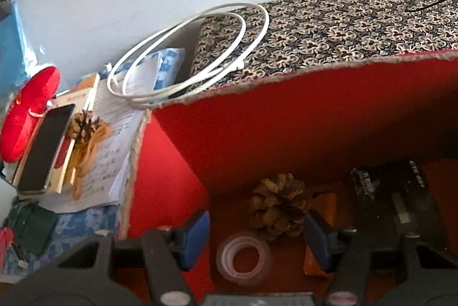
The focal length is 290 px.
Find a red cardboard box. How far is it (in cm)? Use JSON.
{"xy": [289, 122], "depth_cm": 18.1}
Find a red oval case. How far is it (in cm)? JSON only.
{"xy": [25, 115], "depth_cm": 37.9}
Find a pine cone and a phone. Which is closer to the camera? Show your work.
Pine cone: pixel (278, 204), depth ≈ 20.9 cm
Phone: pixel (47, 148), depth ≈ 34.9 cm
Depths: 20.9 < 34.9
Closer to the camera: pine cone
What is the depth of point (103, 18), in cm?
48.0
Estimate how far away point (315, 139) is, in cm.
19.6
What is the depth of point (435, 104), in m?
0.176
